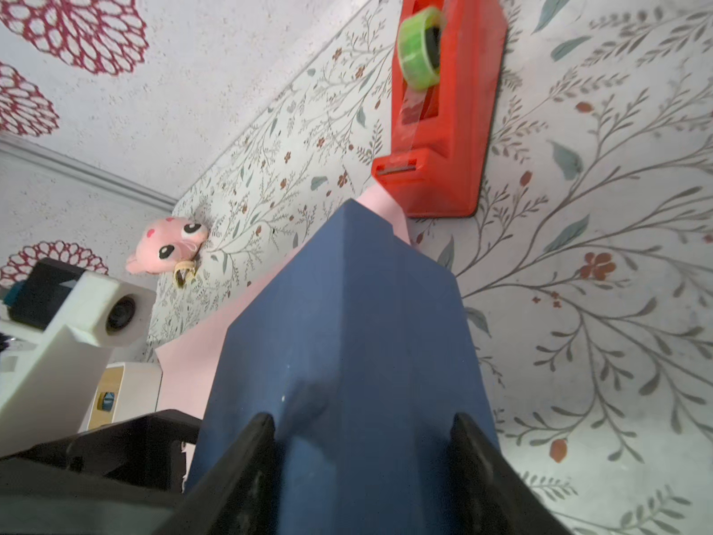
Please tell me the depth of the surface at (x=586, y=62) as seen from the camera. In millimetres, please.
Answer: 188
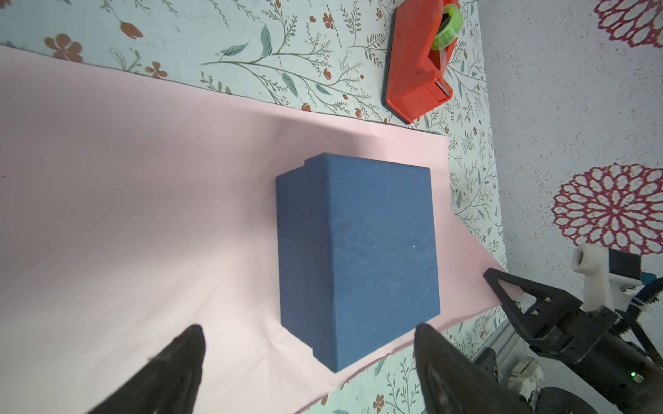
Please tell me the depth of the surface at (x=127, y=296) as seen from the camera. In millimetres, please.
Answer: 146
